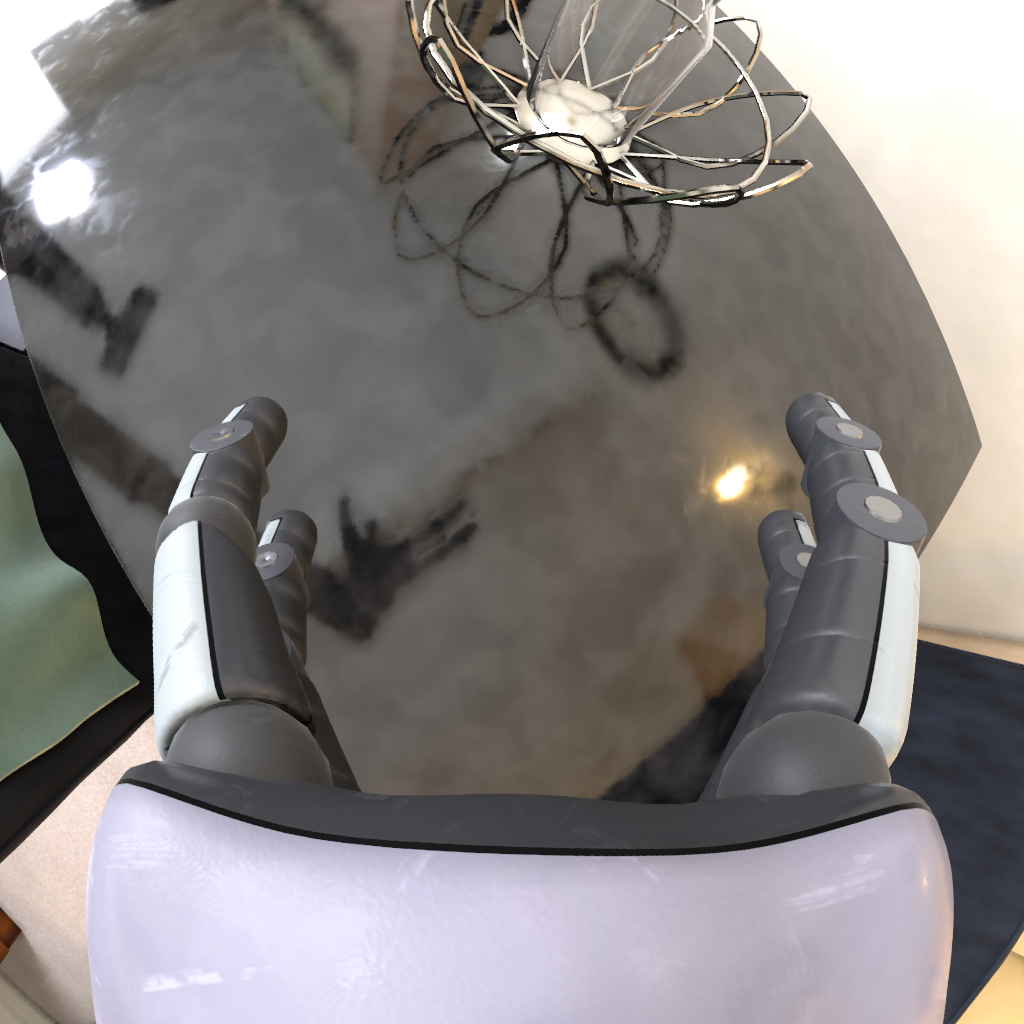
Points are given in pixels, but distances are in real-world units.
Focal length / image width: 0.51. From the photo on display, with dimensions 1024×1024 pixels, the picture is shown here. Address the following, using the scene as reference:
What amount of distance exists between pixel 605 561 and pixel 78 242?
51.2cm

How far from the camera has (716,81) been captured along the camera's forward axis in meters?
0.454

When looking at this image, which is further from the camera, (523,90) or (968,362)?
(968,362)

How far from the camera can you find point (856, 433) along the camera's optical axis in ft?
0.310

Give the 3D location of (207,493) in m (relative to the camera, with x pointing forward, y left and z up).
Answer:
(0.083, 0.055, 0.003)

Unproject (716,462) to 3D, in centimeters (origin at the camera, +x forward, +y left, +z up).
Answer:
(42.0, -17.6, 4.3)

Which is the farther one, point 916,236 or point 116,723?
point 916,236

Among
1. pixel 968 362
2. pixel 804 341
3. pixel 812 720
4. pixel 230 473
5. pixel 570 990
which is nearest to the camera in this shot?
pixel 570 990

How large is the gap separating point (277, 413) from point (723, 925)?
13.5 centimetres

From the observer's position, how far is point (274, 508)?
32.6cm

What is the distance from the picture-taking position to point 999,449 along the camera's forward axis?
85.9 cm

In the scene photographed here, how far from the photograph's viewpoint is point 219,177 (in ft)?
1.022

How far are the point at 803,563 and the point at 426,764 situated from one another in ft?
1.053

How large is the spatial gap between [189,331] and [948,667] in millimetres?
841

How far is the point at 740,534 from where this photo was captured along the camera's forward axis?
42.6cm

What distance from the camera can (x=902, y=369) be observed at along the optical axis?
513mm

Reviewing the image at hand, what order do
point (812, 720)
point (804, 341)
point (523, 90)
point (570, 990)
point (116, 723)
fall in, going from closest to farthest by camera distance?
point (570, 990), point (812, 720), point (116, 723), point (523, 90), point (804, 341)

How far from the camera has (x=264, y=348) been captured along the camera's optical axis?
32.5 centimetres

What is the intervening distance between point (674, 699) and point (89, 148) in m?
0.726

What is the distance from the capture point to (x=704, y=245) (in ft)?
1.403

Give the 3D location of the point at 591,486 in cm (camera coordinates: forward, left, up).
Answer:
(38.8, -6.0, 1.9)

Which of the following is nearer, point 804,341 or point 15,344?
point 804,341

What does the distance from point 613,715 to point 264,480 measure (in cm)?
35.5
